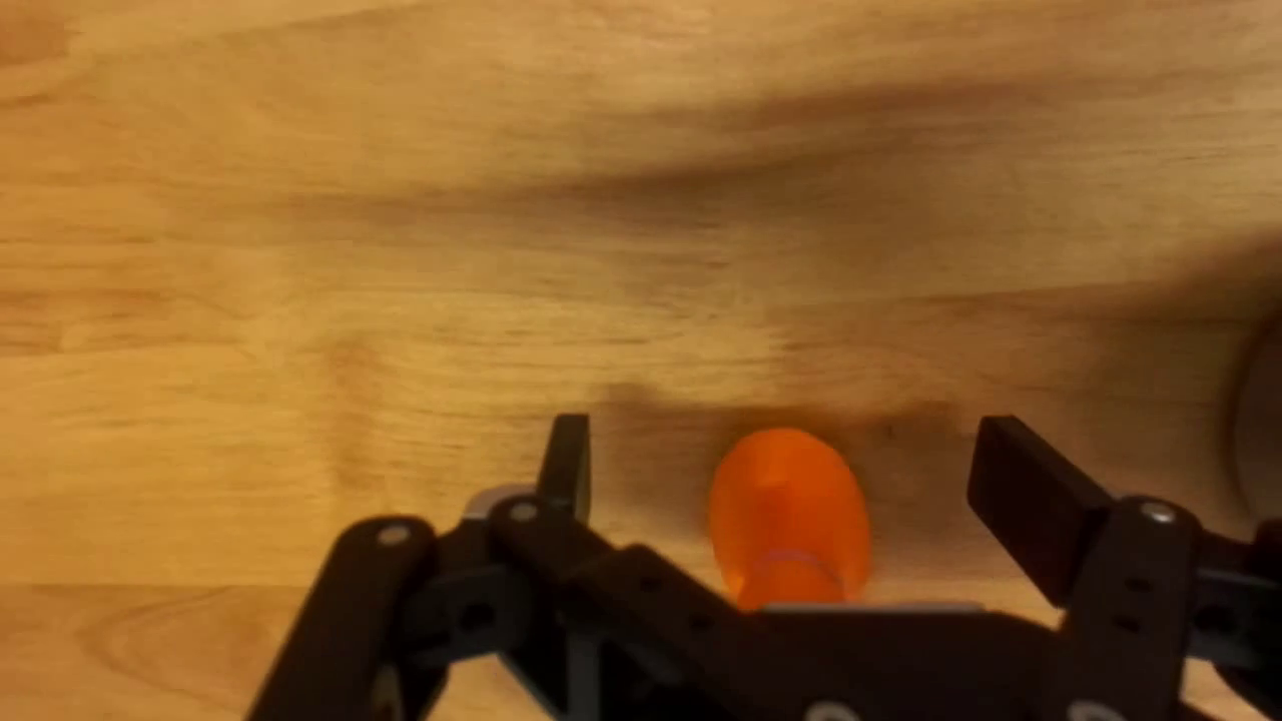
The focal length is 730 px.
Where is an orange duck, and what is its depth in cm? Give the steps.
Location: (786, 501)
Endpoints: (708, 522), (865, 511)
Span in pixels = sqrt((865 - 708)**2 + (522 - 511)**2) = 157 px
Actual span ~ 3.6 cm
Depth = focal length * actual span / span in pixels = 730 * 3.6 / 157 = 16.7 cm
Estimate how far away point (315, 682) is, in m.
0.08
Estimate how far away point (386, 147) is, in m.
0.18
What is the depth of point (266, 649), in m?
0.23
